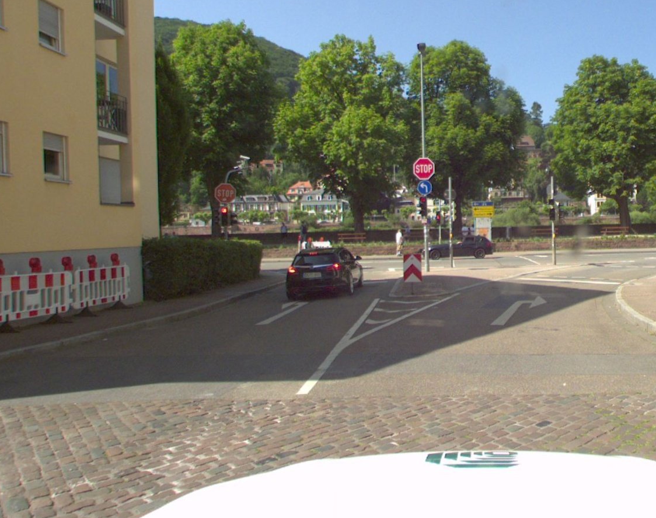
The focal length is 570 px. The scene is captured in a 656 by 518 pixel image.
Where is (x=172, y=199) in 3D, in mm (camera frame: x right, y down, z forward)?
(-6500, -2633, 27476)

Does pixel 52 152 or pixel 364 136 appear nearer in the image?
pixel 52 152

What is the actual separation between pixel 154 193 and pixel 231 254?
3258 millimetres

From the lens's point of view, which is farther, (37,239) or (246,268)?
(246,268)

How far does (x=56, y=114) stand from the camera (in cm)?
1384

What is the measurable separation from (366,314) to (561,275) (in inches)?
437

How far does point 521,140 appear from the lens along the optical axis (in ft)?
133

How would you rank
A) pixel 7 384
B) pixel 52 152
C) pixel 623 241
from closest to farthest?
pixel 7 384 < pixel 52 152 < pixel 623 241

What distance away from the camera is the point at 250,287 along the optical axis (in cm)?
2041

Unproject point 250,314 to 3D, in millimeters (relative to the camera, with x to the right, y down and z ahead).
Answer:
(-1612, 1236, 13886)

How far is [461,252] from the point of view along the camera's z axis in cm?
3286

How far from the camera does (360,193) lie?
45137 mm

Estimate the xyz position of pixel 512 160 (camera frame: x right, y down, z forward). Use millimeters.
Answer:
(13802, -7260, 40282)

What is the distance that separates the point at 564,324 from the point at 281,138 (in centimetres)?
3389

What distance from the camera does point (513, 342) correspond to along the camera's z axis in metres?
8.20

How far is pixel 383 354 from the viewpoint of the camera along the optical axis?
26.1 ft

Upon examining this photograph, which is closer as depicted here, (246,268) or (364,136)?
(246,268)

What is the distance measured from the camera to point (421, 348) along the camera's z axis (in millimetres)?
8128

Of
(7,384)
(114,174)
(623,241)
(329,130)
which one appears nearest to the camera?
(7,384)

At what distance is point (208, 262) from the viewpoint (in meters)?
19.8

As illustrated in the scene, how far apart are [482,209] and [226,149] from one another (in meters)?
18.7

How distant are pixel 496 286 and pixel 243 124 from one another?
30.9 metres

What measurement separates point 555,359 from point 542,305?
19.1 feet
